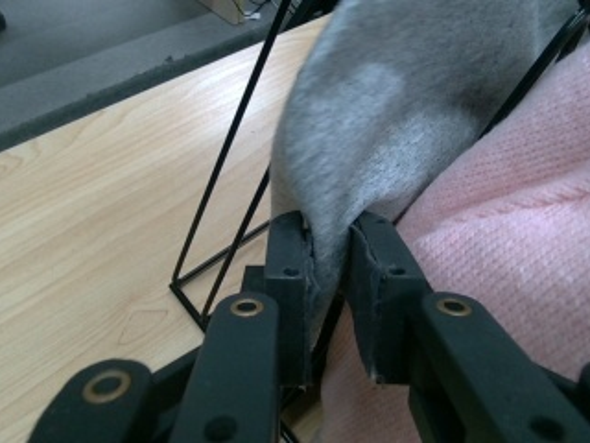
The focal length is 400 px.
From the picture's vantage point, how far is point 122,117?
0.324 meters

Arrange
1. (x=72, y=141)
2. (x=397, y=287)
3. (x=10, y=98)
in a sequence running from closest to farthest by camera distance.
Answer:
1. (x=397, y=287)
2. (x=72, y=141)
3. (x=10, y=98)

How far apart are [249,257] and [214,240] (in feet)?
0.086

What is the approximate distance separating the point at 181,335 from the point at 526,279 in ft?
0.611

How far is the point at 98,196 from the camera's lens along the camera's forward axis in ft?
0.903

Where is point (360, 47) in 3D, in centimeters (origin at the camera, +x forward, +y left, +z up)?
(8.7, -1.4, 3.8)

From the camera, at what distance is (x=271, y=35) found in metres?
0.161

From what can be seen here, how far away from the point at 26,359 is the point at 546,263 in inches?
9.50

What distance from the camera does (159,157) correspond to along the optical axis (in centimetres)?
30.1

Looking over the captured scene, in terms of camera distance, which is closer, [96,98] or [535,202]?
[535,202]

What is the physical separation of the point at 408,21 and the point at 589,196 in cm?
5.4

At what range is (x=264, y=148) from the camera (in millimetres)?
316

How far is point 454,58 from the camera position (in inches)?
3.78

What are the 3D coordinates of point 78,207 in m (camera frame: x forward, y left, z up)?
(0.268, 0.148, 0.009)

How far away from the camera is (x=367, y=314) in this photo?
8.3 cm

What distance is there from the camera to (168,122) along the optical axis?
32.5 centimetres

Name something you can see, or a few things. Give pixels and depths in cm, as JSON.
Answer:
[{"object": "grey cloth", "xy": [393, 102], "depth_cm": 9.5}]

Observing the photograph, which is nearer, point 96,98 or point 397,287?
point 397,287
